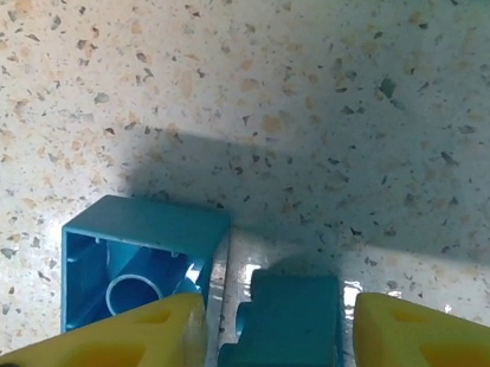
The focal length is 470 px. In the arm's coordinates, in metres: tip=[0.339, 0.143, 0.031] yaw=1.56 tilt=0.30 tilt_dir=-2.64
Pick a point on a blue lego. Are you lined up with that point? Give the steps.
Blue lego: pixel (129, 233)
Where the gripper would land: (285, 287)
Offset right in the picture ≈ -0.034 m
Offset up in the picture ≈ 0.013 m
Picture right, in the arm's axes = (cos(yaw), sin(yaw)) = (cos(1.56), sin(1.56)) = (0.011, 1.000)
Picture up, in the arm's axes = (-sin(yaw), cos(yaw)) = (-1.000, 0.011)
Move = offset right × picture right + offset up × picture up = -0.034 × (0.011, 1.000) + 0.013 × (-1.000, 0.011) = (-0.013, -0.034) m
Goal = tip + move = (0.339, 0.143) + (-0.013, -0.034) = (0.326, 0.109) m
Length of the move = √((-0.013)² + (-0.034)²) = 0.036 m
Lined up (within 0.02 m)? 0.036 ≥ 0.02, so no
